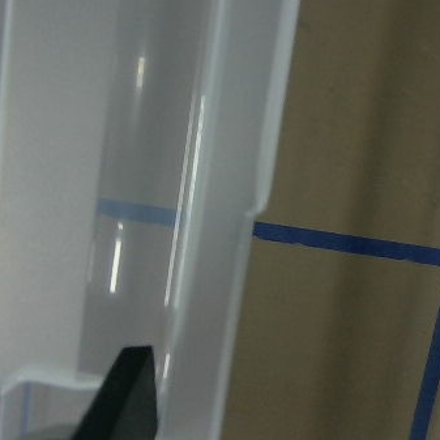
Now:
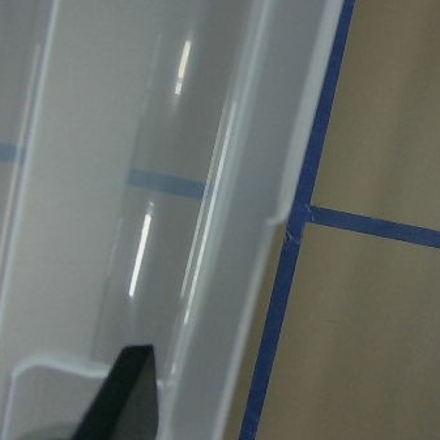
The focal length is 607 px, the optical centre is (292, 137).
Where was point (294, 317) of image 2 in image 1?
out of view
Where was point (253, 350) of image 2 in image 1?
[413, 400]
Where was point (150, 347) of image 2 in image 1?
on the gripper
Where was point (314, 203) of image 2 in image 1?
out of view
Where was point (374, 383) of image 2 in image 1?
out of view
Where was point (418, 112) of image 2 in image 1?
out of view
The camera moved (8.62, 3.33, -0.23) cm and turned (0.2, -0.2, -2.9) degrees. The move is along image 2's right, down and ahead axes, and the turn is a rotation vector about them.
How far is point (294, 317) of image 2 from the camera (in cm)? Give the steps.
Match in image 1: out of view, so can't triangulate
Estimated depth: about 35.2 cm
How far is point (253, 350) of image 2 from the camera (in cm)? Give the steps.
Match in image 1: (413, 400)
Lens distortion: small
Corrected for the turn = (413, 400) rotated by (-0.2, 0.2, 2.9) degrees = (402, 409)
Shift in x = 402 - 253 = 149 px
Pixels from centre = 402 - 292 = 110 px
Depth = (focal length * move right - pixels from centre * move ahead) / shift = (607 * 8.62 - 110 * (-0.23)) / 149 = (5232.34 - (-25.3)) / 149 = 5257.64 / 149 = 35.3 cm
